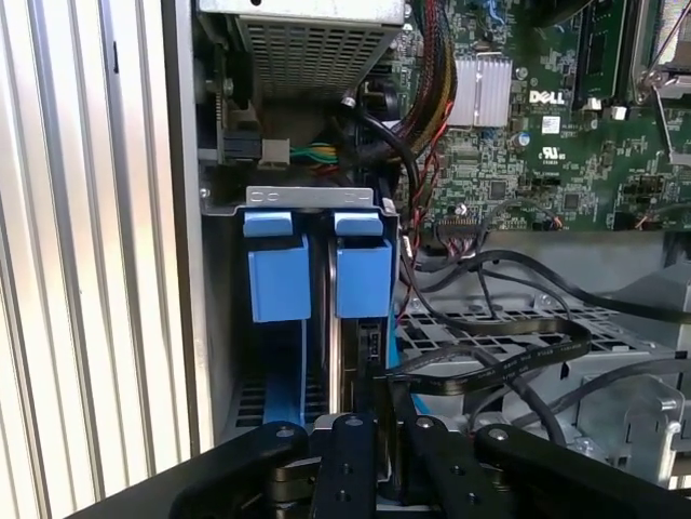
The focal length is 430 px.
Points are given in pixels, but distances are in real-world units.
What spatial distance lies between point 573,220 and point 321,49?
0.24 m

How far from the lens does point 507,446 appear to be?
9.1 centimetres

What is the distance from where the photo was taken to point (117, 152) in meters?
0.28

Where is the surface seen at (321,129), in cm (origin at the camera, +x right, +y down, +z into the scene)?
(-1.5, -8.5, 26.7)

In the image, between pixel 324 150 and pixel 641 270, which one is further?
pixel 641 270

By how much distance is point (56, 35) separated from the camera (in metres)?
0.26

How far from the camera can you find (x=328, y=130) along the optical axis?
0.26 metres

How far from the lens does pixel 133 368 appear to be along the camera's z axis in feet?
1.01

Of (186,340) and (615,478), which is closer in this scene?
(615,478)

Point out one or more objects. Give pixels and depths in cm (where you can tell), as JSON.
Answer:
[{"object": "flat black wire", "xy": [553, 353]}, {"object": "disk", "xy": [348, 363], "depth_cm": 17.0}]

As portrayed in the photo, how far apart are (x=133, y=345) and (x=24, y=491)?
138 millimetres

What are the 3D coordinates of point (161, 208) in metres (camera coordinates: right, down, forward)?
(-0.125, -0.039, 0.292)

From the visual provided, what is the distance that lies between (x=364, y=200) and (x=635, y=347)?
212mm

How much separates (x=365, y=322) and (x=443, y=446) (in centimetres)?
7.6

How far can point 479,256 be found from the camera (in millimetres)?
303

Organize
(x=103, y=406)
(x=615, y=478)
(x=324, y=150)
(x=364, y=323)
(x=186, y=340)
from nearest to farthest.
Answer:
1. (x=615, y=478)
2. (x=186, y=340)
3. (x=364, y=323)
4. (x=324, y=150)
5. (x=103, y=406)

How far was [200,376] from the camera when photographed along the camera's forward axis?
14.7 centimetres

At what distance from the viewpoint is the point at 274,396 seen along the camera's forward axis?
0.24m
